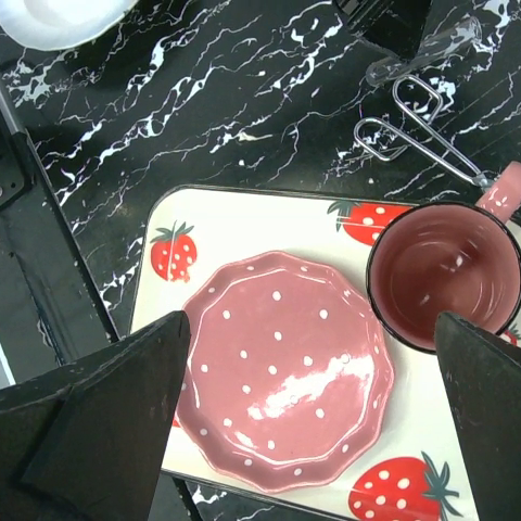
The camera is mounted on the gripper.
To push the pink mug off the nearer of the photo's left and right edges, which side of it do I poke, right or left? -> left
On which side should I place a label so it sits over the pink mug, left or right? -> right
